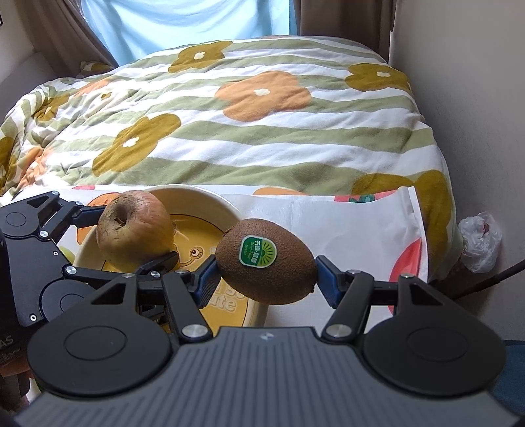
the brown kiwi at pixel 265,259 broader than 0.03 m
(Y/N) Y
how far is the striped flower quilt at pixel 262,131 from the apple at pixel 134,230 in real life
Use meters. In the real scene, the apple at pixel 134,230 and the striped flower quilt at pixel 262,131 are separated by 0.476 m, point to point.
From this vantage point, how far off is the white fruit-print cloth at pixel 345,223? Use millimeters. From the viewpoint of this photo, the white fruit-print cloth at pixel 345,223 is 227 mm away.
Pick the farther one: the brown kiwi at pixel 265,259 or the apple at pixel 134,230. Of the pair the brown kiwi at pixel 265,259 and the apple at pixel 134,230, the one farther out is the apple.
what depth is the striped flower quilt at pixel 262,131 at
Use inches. The striped flower quilt at pixel 262,131 is at a depth of 23.4 in.
